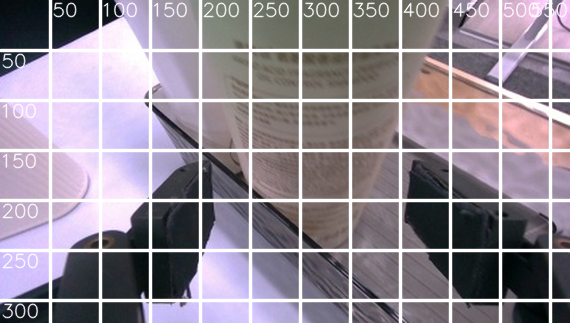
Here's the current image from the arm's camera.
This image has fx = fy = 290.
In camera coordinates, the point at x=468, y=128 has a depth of 0.210 meters.
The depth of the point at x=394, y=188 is 0.231 meters.
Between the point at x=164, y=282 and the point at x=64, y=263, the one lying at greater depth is the point at x=64, y=263.
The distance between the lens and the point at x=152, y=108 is 0.191 meters.
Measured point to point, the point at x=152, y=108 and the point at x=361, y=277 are 0.178 meters apart.
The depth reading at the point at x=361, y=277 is 0.195 meters.
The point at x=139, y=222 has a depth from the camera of 0.066 meters.
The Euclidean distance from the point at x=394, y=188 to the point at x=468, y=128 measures 0.068 meters.
